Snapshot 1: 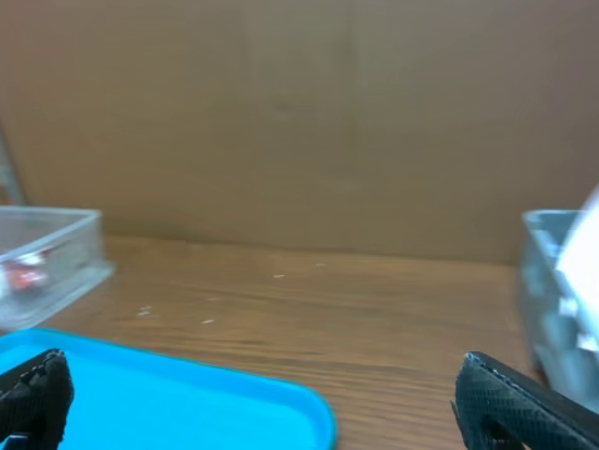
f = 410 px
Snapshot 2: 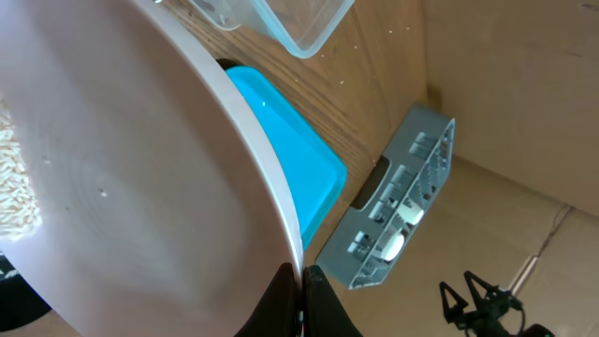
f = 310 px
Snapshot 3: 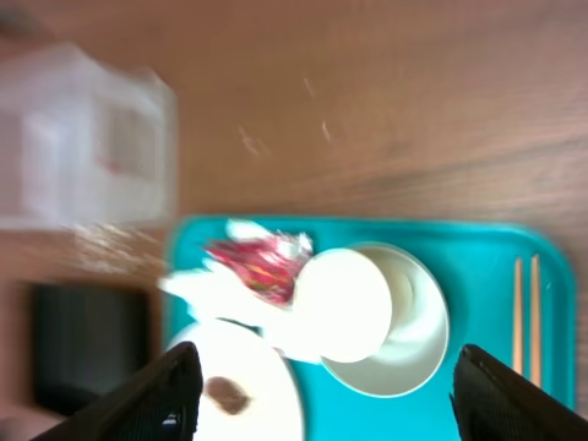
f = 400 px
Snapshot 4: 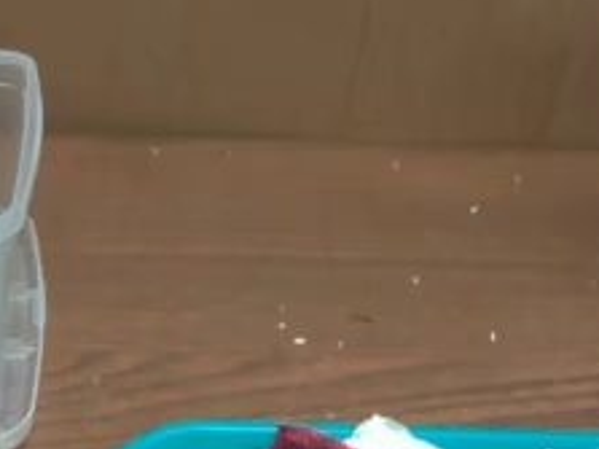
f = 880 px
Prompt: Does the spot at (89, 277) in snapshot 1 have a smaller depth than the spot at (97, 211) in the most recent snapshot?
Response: No

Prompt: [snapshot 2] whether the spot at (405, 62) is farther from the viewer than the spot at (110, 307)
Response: Yes

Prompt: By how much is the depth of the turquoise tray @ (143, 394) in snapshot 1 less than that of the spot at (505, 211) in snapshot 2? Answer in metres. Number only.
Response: 0.653

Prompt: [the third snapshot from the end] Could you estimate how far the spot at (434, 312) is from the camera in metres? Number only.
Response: 1.057

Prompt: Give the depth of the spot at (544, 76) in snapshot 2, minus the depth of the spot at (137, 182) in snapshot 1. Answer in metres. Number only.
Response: -0.235

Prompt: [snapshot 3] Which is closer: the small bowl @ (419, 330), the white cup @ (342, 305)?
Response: white cup

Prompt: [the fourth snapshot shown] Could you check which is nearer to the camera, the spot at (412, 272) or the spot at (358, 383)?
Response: spot at (358, 383)

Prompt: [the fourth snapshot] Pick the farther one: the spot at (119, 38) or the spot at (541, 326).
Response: spot at (119, 38)

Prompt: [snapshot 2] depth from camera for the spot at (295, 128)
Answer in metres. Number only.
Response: 0.416

